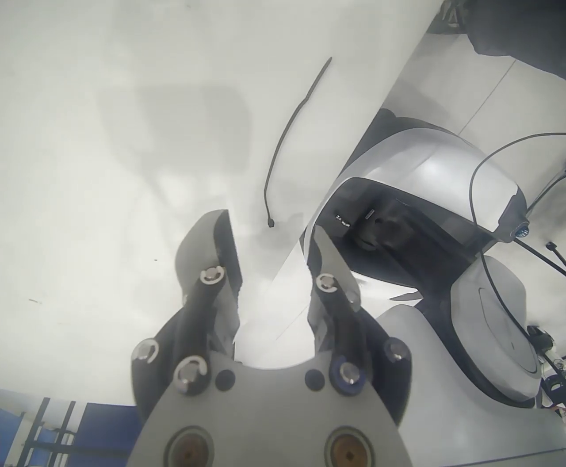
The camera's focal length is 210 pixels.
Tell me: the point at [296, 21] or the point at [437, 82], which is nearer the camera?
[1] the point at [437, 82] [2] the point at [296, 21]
[2]
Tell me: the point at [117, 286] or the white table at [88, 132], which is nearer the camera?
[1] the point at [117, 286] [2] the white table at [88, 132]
[2]
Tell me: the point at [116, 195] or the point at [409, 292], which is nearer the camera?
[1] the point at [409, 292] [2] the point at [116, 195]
[2]
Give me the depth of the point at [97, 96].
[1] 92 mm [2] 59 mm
[1]
